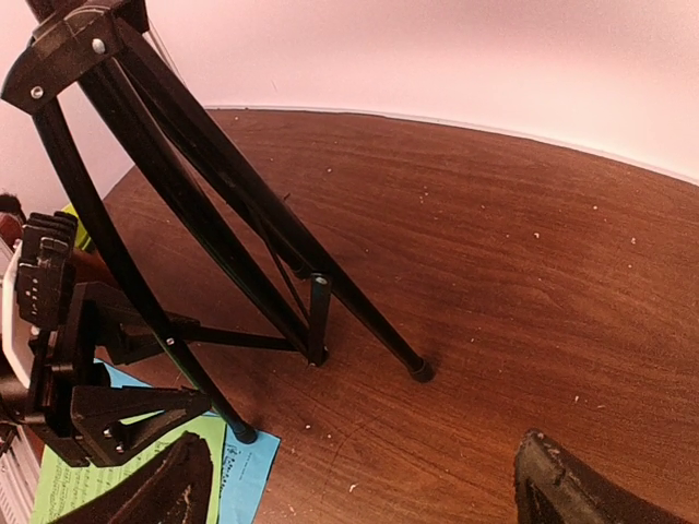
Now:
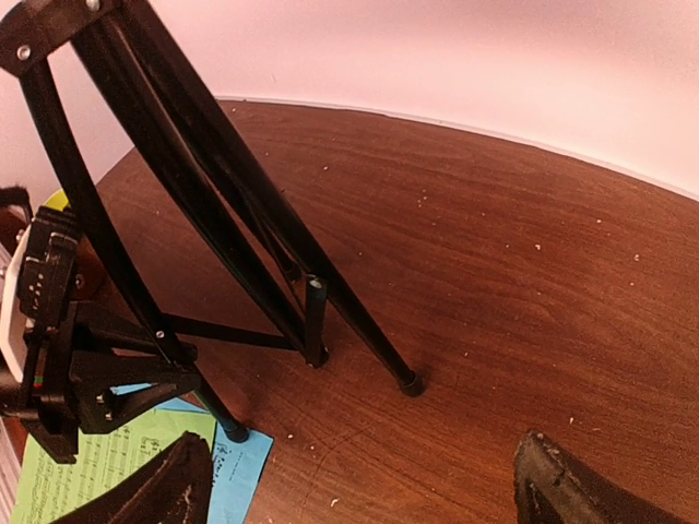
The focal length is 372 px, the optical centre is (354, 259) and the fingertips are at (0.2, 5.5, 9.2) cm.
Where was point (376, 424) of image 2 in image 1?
[389, 410]
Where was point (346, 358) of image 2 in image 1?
[358, 350]
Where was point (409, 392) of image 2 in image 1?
[419, 378]
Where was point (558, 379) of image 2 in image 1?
[562, 360]
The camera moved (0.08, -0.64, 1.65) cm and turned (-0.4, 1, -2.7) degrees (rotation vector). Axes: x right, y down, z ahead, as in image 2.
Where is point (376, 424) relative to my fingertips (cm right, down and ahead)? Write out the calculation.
Match in image 1: (389, 410)
Lens distortion: too large to triangulate
Depth ≈ 27.6 cm
Right of the camera ≈ 1.7 cm
Down from the camera ≈ 13.1 cm
Offset = (right, down, depth) - fingertips = (1.7, 13.1, 27.6) - (0.2, 5.5, 9.2) = (1.5, 7.6, 18.4) cm
Between the fingers? no
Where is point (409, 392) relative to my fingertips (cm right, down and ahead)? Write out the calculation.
Match in image 1: (419, 378)
Lens distortion: too large to triangulate
Depth ≈ 27.9 cm
Right of the camera ≈ 4.3 cm
Down from the camera ≈ 10.5 cm
Offset = (right, down, depth) - fingertips = (4.3, 10.5, 27.9) - (0.2, 5.5, 9.2) = (4.1, 5.0, 18.7) cm
Between the fingers? no
